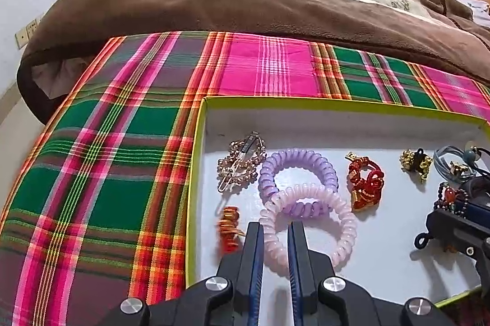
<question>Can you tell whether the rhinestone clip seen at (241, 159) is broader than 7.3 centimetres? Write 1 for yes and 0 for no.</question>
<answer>0</answer>
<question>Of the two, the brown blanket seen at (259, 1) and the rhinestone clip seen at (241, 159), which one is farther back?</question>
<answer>The brown blanket.</answer>
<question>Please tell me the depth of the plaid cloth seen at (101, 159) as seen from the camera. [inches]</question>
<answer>Roughly 6.8 inches.</answer>
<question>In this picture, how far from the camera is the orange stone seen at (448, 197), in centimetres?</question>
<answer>Roughly 15.8 centimetres.</answer>
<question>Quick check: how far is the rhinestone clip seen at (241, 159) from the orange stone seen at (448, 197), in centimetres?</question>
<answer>Roughly 14.3 centimetres.</answer>
